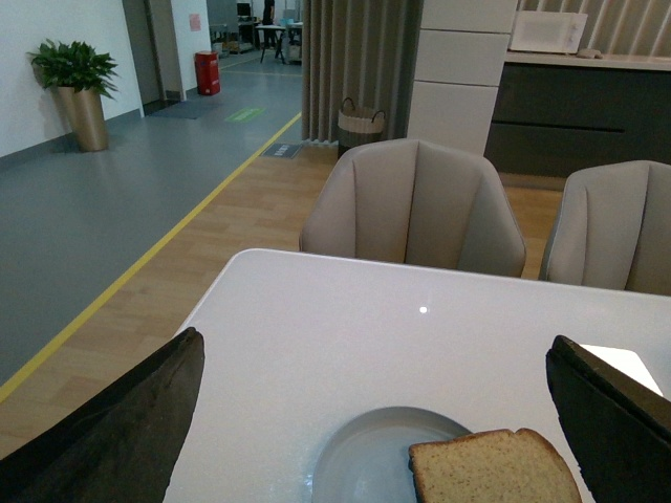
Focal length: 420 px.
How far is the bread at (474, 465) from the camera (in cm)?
39.0
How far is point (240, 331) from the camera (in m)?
0.64
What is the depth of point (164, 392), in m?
0.08
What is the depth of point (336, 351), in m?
0.61
